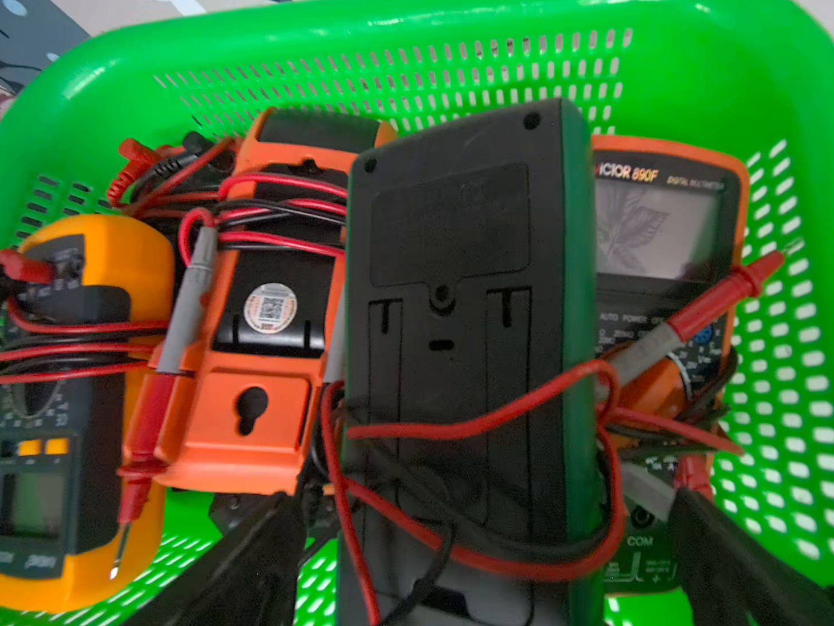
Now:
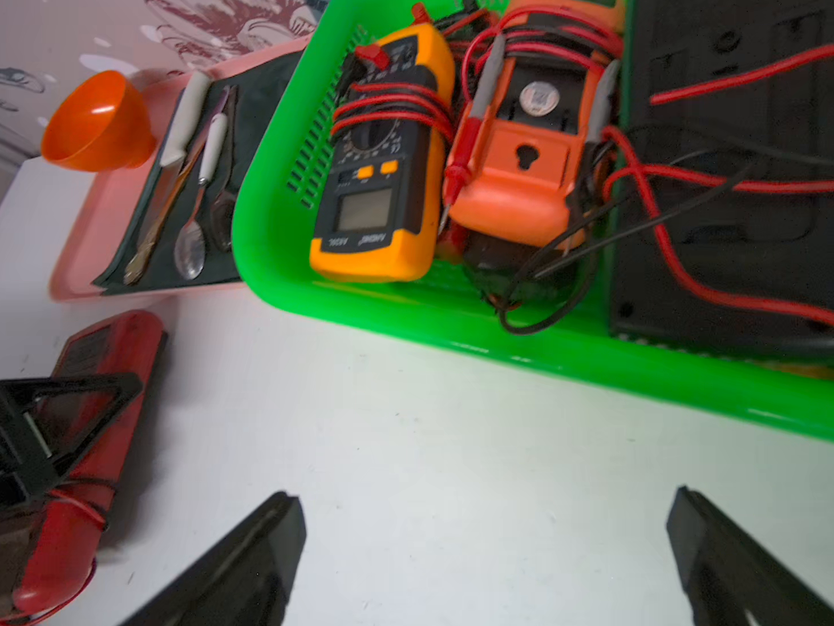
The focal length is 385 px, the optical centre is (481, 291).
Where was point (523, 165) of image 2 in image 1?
[245, 426]
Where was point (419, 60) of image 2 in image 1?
[88, 278]
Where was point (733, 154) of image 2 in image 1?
[447, 490]
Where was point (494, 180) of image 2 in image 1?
[205, 454]
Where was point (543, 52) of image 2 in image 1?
[272, 244]
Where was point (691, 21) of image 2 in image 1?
[406, 257]
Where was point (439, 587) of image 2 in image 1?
out of view
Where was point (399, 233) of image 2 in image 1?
[70, 560]
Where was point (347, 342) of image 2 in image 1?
hidden
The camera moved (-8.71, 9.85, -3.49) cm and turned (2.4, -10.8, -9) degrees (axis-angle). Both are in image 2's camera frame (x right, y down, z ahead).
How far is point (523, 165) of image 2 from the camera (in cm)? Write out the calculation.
In image 1: (245, 426)
Lens distortion: small, but non-square pixels can throw off triangulation
Estimated depth ≈ 19.2 cm
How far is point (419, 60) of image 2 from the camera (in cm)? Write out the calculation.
In image 1: (88, 278)
Lens distortion: small, but non-square pixels can throw off triangulation
Estimated depth ≈ 21.1 cm
